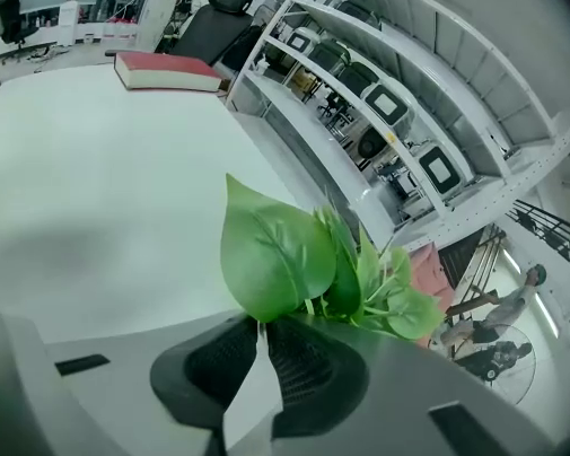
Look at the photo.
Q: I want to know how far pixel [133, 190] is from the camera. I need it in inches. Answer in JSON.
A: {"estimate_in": 6.7}
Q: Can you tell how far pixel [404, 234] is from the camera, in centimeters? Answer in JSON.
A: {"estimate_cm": 127.6}
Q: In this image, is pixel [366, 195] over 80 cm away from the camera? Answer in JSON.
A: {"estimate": true}
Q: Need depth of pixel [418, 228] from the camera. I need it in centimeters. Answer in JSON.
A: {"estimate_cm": 122.7}
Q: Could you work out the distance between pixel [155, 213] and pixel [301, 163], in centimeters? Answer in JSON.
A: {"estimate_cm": 202.3}
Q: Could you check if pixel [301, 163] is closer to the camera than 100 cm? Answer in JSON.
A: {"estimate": false}
